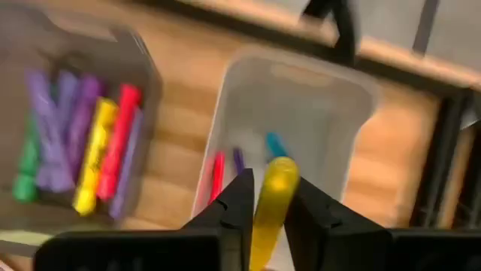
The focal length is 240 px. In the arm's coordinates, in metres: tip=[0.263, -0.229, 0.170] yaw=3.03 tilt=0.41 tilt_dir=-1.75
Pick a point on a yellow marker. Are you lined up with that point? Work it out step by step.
Yellow marker: pixel (267, 205)
Where the gripper would land: (268, 177)
Error right in the image ≈ -0.003 m
Error up in the image ≈ -0.005 m
Image right, in the arm's axes = (cos(yaw), sin(yaw)) = (cos(3.03), sin(3.03)) = (-0.994, 0.111)
Image up, in the arm's axes = (-sin(yaw), cos(yaw)) = (-0.111, -0.994)
Move = error right * image right + error up * image up = -0.003 * (-0.994, 0.111) + (-0.005) * (-0.111, -0.994) = (0.004, 0.005) m
Goal = tip + move = (0.263, -0.229) + (0.004, 0.005) = (0.267, -0.224) m
Distance to move = sqrt(0.004^2 + 0.005^2) = 0.006 m
Lined up (within 0.02 m)? 0.006 < 0.02, so yes
